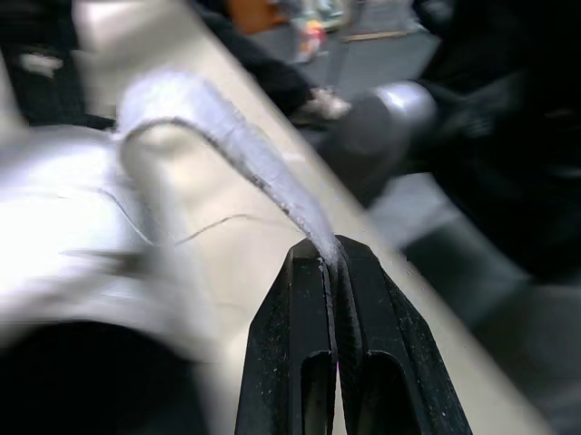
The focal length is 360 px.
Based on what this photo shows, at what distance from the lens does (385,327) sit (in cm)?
6.2

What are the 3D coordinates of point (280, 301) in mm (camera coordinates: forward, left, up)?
(69, 2, -16)

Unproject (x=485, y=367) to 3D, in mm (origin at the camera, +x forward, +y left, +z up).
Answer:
(137, -75, -58)

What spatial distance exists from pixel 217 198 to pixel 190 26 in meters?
0.166

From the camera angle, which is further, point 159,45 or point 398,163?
point 398,163

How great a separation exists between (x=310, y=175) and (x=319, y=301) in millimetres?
131

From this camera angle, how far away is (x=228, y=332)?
149 millimetres

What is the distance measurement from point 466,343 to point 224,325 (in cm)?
9.9

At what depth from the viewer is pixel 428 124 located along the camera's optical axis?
0.358 meters

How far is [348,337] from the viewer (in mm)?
65

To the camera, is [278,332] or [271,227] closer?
[278,332]

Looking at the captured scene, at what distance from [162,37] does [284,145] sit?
14.7 cm

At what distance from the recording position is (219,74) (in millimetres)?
240

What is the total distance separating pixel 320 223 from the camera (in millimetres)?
80

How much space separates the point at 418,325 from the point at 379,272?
1.3cm

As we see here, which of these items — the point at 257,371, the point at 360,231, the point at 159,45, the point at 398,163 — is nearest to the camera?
the point at 257,371

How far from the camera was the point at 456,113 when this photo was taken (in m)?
0.345

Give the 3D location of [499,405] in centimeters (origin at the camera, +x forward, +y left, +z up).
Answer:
(13.1, -7.7, -6.9)

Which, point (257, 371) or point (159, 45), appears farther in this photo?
point (159, 45)

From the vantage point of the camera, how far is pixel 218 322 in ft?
0.499

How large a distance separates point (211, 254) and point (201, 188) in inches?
1.60

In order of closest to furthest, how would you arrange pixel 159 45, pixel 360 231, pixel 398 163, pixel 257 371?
pixel 257 371 → pixel 360 231 → pixel 159 45 → pixel 398 163

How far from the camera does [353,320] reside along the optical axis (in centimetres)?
6.5
